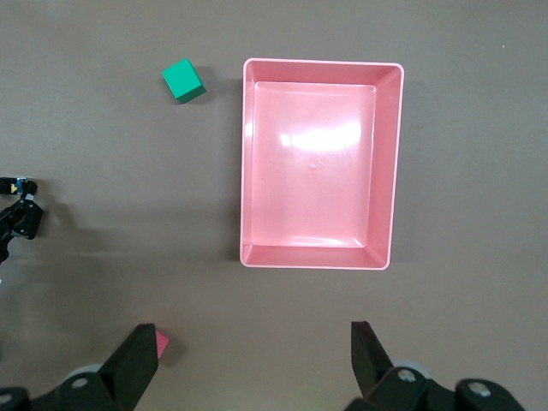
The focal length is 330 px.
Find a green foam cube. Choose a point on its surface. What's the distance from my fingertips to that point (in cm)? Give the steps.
Where the fingertips would meet: at (254, 327), depth ≈ 16.4 cm
Green foam cube: at (184, 81), depth ≈ 53.7 cm
Ahead = object depth - fingertip depth = 53.7 - 16.4 = 37.3 cm
Right of the fingertips ≈ -13.8 cm
Down from the fingertips ≈ -26.3 cm
Straight-line distance = sqrt(ahead^2 + right^2 + down^2) = sqrt(37.3^2 + (-13.8)^2 + (-26.3)^2) = 47.7 cm
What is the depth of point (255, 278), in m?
0.640
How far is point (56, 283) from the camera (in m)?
0.639
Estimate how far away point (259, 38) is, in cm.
57.6
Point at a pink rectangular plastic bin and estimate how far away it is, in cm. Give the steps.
Position in the image: (390, 171)
Edges: (316, 268), (324, 62)
Size in the image = sqrt((324 - 316)^2 + (268 - 62)^2) = 206 px
True size ≈ 32.5 cm
Depth = focal length * true size / size in the image = 330 * 32.5 / 206 = 52.1 cm
